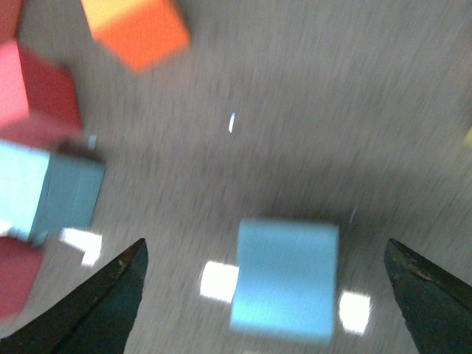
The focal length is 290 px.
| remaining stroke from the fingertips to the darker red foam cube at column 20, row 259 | 9.9 centimetres. |
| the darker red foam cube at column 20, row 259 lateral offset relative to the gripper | 18.7 centimetres to the left. |
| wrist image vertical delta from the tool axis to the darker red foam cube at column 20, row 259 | 10.8 centimetres down. |
